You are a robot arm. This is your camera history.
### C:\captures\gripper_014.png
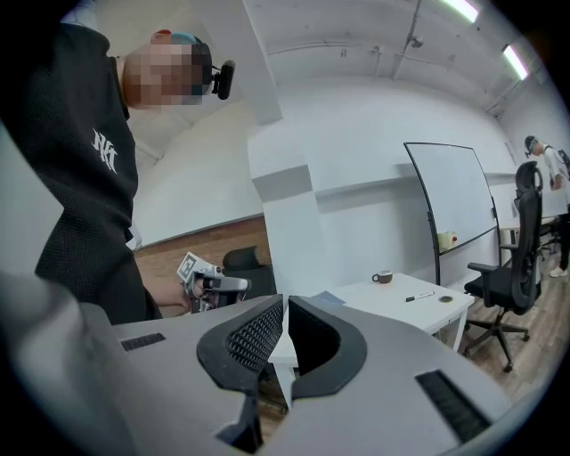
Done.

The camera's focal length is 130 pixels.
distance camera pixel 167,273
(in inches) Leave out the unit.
54
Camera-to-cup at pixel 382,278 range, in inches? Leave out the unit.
27
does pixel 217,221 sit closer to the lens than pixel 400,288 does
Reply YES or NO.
NO
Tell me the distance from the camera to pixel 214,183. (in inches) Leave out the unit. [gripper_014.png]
47
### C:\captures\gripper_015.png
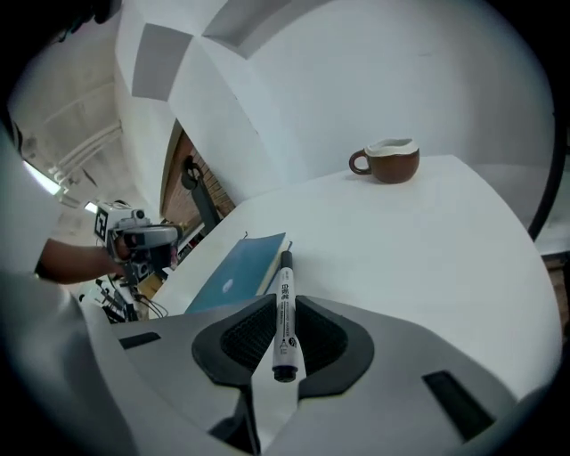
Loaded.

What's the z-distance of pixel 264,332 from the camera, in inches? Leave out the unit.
3
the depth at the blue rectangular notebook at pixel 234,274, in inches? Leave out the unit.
8
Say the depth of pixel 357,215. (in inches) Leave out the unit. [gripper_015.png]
8
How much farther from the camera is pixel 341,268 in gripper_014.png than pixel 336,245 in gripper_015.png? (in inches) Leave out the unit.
33
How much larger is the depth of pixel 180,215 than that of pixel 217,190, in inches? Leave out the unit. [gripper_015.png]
39
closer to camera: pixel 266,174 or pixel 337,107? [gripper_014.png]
pixel 266,174
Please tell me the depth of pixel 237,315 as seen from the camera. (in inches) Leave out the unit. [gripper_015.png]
3
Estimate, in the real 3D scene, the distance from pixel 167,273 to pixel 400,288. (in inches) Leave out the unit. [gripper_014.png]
91
